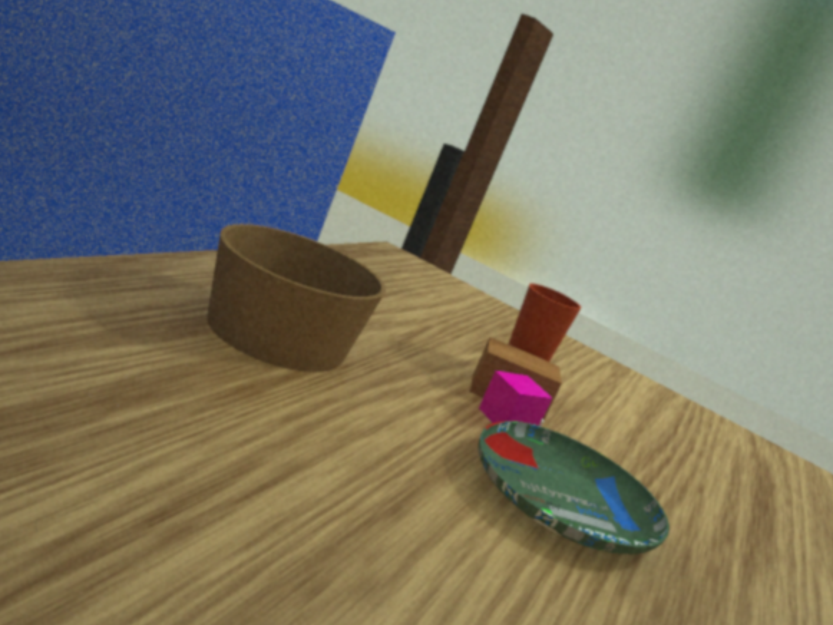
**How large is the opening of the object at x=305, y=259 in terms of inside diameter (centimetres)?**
15.6

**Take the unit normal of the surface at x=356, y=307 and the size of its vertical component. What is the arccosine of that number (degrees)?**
81

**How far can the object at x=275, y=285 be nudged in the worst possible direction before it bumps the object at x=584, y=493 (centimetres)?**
14.9

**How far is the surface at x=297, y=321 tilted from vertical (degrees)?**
9

